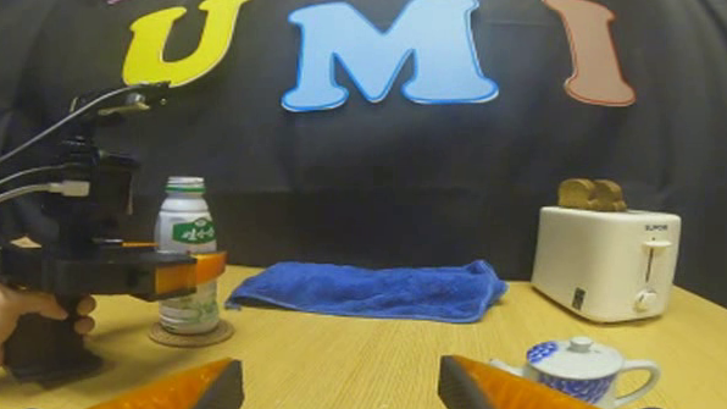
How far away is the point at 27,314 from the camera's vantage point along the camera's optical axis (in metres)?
0.190

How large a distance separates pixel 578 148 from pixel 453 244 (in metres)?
0.299

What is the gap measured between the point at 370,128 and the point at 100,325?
0.535m

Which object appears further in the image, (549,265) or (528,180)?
(528,180)

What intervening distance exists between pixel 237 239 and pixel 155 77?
0.459 m

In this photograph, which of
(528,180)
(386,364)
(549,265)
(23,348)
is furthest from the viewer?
(528,180)

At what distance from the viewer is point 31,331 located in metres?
0.193

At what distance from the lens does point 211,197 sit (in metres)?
0.714

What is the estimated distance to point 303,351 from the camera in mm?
346

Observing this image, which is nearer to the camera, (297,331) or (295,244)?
(297,331)

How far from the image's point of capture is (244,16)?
28.55 inches

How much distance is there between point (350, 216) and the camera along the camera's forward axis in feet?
2.204

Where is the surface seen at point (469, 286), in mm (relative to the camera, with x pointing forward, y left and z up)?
(488, -141, -120)

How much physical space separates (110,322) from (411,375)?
34.6 centimetres

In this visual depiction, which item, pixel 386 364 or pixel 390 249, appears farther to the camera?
pixel 390 249

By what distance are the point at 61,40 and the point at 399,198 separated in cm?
109.5

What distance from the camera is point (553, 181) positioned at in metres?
0.613

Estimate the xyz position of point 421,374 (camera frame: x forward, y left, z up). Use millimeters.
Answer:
(298, -53, -161)

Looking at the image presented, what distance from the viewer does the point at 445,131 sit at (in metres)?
0.638

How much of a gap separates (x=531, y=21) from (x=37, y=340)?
0.870m

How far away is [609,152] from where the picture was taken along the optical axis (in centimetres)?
59.4

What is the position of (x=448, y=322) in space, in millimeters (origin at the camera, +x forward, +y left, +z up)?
(434, -104, -157)

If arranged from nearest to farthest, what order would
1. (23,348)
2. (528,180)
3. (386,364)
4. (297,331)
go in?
(23,348) < (386,364) < (297,331) < (528,180)
